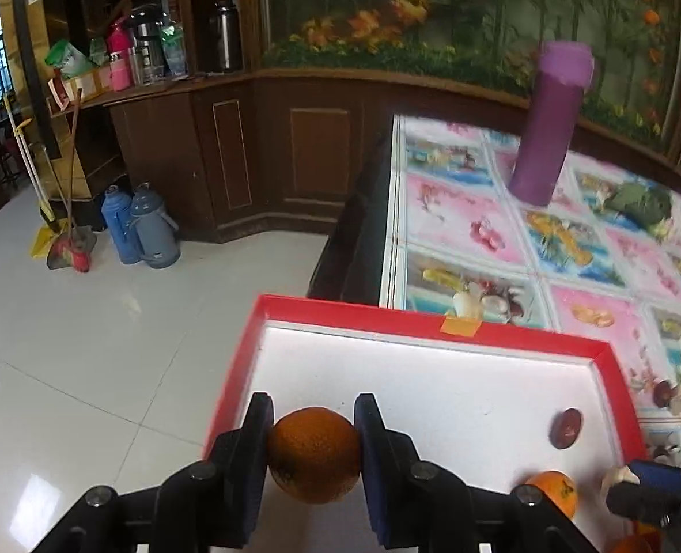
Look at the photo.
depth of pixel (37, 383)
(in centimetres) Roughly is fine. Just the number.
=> 95
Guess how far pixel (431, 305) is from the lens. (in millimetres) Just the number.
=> 261
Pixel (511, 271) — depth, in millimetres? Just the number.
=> 309
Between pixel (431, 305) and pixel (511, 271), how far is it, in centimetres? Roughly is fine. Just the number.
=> 11
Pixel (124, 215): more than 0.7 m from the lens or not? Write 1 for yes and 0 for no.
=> 1
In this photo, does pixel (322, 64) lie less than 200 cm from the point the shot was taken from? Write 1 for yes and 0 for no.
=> 1
